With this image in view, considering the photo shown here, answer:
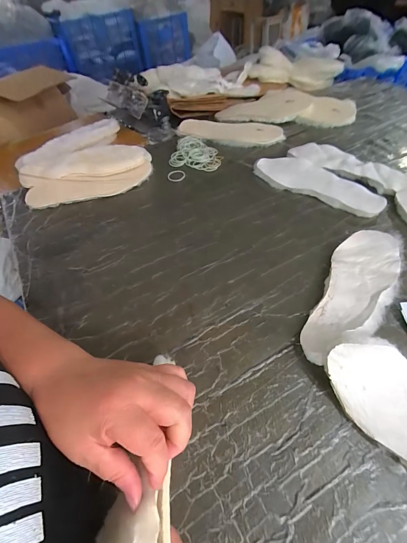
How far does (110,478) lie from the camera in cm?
20.1

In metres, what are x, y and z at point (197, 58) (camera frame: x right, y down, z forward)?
(-0.030, -1.092, 1.402)

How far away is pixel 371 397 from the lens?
0.304 metres

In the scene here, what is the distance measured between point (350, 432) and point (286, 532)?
116 mm

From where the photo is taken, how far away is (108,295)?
1.421 feet

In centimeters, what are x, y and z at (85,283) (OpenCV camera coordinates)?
(-19.4, 2.0, 45.2)

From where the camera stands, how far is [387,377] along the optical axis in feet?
1.018

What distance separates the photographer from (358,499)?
0.854 feet

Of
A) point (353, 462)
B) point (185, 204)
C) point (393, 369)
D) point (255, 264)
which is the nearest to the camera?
point (353, 462)

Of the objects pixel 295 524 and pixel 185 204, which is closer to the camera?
pixel 295 524

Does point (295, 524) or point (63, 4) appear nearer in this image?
point (295, 524)

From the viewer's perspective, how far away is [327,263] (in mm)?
455

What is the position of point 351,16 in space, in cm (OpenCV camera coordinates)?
(66.3, -114.4, 122.5)

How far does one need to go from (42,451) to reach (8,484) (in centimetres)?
2.9

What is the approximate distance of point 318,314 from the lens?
14.83 inches

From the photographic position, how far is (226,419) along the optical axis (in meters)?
0.312

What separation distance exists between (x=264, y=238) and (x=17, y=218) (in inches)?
19.85

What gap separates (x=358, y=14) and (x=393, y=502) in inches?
66.62

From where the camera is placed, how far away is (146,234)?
1.716ft

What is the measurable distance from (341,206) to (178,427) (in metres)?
0.513

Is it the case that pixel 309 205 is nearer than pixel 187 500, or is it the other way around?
pixel 187 500

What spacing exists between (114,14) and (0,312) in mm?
2262

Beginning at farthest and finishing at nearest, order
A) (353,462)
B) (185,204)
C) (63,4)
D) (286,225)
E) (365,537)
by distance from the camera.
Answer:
(63,4)
(185,204)
(286,225)
(353,462)
(365,537)
